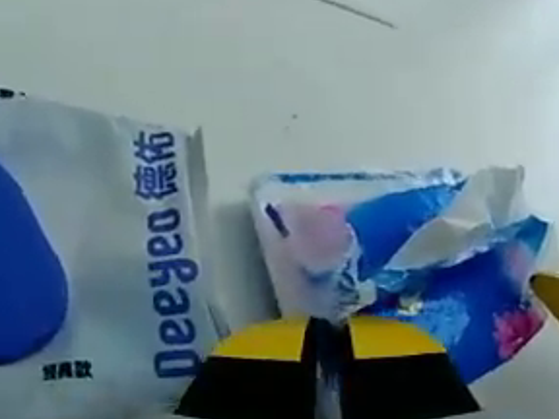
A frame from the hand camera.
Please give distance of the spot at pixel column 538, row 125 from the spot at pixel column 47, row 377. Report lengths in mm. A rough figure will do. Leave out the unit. 456
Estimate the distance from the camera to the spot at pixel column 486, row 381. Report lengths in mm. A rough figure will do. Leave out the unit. 205
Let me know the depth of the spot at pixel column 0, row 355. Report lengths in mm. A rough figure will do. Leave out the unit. 102
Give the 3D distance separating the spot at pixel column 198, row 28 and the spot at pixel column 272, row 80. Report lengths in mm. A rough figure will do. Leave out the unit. 49
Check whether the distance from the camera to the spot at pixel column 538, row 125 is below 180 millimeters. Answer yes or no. No.
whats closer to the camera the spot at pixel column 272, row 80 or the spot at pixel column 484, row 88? spot at pixel column 272, row 80
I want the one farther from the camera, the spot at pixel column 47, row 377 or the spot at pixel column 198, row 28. spot at pixel column 198, row 28
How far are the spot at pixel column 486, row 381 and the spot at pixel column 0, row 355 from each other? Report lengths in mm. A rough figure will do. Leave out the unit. 235
